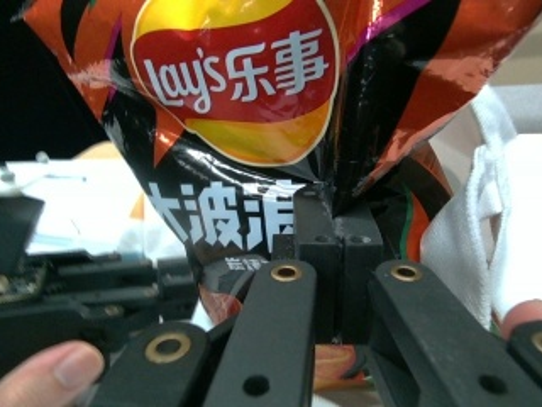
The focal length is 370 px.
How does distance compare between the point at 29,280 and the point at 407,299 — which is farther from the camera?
the point at 29,280

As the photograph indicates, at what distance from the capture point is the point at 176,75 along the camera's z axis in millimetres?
103

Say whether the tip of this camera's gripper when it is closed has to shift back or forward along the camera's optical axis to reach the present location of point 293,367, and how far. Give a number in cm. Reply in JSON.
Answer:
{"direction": "back", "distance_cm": 6.0}

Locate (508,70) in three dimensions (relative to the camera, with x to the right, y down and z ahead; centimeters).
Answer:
(85.3, -47.8, 124.1)

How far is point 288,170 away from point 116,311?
115 millimetres

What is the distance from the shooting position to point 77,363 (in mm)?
160

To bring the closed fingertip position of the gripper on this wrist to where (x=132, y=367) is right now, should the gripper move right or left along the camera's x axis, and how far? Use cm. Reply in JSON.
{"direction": "left", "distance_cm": 3.9}

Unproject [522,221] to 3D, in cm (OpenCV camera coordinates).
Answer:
(19.1, 1.3, 26.2)

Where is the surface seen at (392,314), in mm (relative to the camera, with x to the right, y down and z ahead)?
(22, 20, 64)

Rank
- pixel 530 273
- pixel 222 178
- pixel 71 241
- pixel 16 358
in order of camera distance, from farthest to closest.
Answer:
1. pixel 71 241
2. pixel 530 273
3. pixel 16 358
4. pixel 222 178

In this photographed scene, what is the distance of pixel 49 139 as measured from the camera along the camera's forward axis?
52.73 inches

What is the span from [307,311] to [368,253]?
0.079 feet

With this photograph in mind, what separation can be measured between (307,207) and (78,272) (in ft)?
0.53

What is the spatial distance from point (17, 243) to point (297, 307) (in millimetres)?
167

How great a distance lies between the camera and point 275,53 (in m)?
0.09

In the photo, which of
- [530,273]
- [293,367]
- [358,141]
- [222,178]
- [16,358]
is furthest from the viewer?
[530,273]

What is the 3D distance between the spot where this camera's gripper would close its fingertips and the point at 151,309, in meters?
0.12

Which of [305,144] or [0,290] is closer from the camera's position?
[305,144]

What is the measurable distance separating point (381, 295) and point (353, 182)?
1.29 inches

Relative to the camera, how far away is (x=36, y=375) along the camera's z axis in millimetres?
156

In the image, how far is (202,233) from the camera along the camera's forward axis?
0.456ft

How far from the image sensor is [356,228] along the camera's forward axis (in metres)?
0.09

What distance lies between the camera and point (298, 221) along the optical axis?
3.62 inches

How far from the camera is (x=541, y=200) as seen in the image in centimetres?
27.3

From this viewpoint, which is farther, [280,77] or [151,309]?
[151,309]

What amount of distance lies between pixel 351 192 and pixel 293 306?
0.04m

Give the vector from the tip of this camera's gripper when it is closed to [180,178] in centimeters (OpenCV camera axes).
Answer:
(-4.9, -1.5, 1.6)
